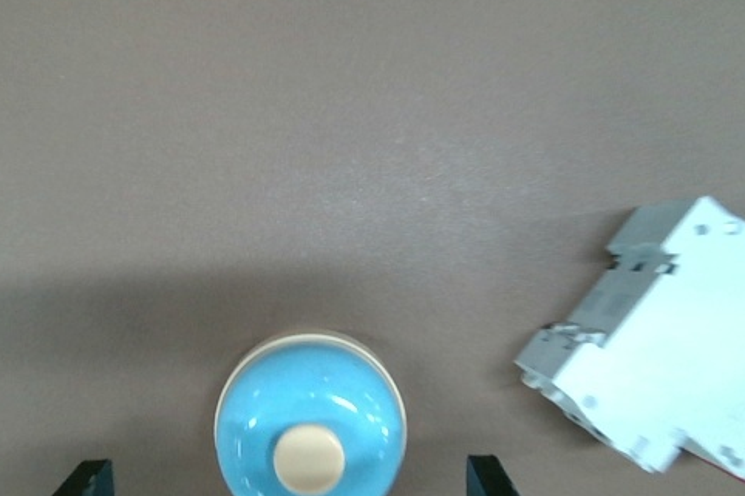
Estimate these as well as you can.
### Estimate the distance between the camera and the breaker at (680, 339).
I'd estimate 17.5 cm.

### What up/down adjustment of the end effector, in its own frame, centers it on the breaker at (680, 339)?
Estimate: 3.2 cm up.

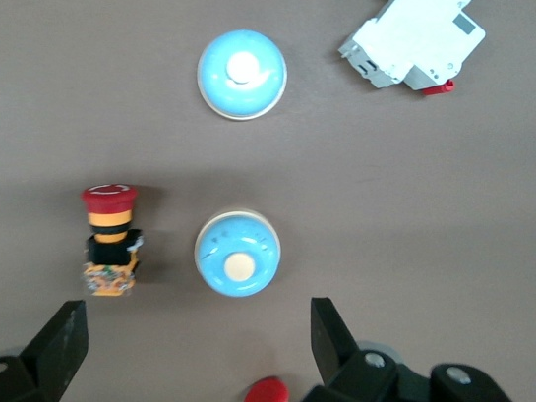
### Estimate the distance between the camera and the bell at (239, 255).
I'd estimate 26.0 cm.

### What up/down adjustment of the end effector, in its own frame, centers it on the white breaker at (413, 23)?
Estimate: 14.3 cm up.

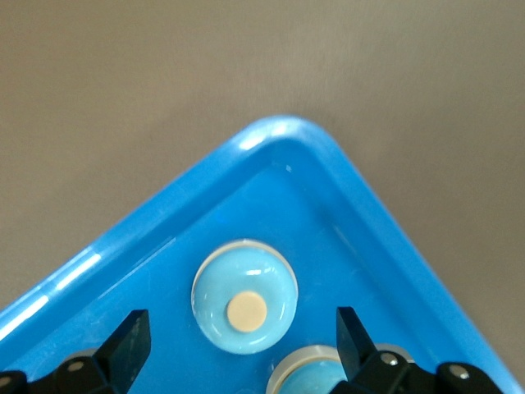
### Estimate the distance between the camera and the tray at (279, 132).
I'd estimate 17.5 cm.

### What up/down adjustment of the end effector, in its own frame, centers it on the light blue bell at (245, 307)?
Estimate: 0.3 cm up.

